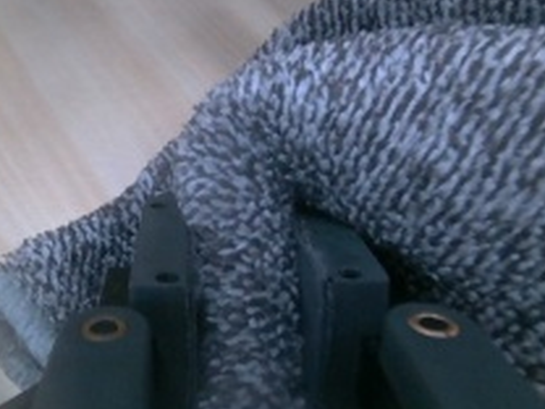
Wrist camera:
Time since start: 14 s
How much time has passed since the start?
14 seconds have passed since the start.

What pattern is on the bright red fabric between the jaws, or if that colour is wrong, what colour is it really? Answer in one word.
Grey

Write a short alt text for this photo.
Gripper holding a speckled grey cloth

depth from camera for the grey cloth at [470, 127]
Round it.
Along the camera's viewing axis, the grey cloth at [470, 127] is 8 cm out.

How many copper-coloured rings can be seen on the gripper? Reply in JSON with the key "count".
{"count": 2}

